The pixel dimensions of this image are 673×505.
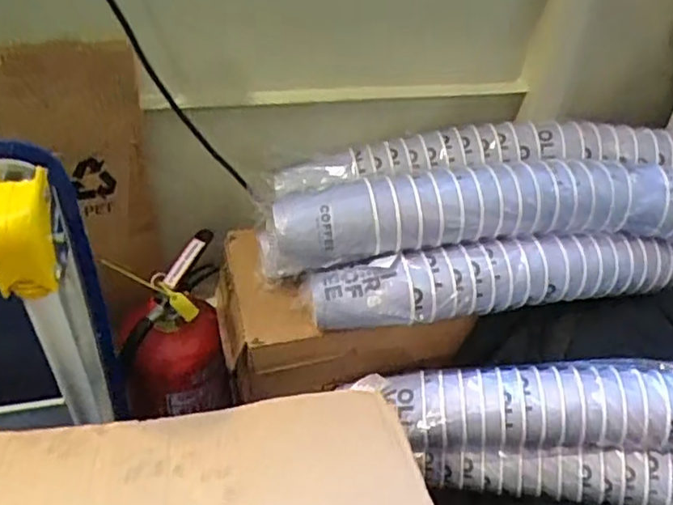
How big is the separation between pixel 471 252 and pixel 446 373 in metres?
0.146

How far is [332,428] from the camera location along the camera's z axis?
53.6cm

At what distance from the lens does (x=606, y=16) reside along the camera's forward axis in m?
0.780

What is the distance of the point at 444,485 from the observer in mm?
765

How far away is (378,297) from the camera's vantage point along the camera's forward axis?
67.9 cm

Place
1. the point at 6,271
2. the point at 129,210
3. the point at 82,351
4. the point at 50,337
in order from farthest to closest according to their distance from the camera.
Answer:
the point at 129,210 > the point at 82,351 > the point at 50,337 > the point at 6,271

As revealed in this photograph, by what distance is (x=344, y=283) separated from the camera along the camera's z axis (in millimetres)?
679

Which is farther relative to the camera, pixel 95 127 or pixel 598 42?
pixel 598 42

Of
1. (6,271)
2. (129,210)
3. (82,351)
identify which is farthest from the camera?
(129,210)

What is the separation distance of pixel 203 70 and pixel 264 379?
383 millimetres

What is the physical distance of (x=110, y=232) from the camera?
0.763m

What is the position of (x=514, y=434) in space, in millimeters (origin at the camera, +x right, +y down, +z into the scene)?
(206, 212, 719)

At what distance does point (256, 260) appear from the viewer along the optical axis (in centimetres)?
79.4

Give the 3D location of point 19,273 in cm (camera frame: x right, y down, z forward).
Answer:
(-24.9, 1.6, 50.1)

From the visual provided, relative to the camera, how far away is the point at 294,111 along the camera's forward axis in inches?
29.02

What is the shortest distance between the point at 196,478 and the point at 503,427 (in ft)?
1.218

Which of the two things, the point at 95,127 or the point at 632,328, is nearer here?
the point at 95,127

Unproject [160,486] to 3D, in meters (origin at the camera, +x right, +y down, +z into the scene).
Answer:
(-0.136, 0.181, 0.489)

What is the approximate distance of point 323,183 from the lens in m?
0.787

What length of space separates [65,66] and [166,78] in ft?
0.651

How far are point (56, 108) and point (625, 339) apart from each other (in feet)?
2.321

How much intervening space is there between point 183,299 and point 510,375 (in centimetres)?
40.0

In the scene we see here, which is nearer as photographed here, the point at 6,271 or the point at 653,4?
the point at 6,271
